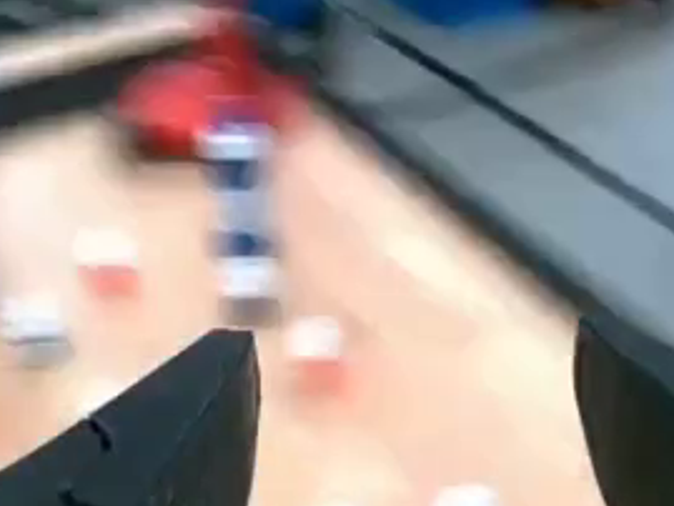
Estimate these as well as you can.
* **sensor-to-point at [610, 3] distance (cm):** 307.1
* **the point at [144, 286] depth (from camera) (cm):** 55.9
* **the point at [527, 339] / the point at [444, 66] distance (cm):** 235.5
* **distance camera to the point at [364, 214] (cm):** 61.4
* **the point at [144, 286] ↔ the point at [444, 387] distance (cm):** 21.6
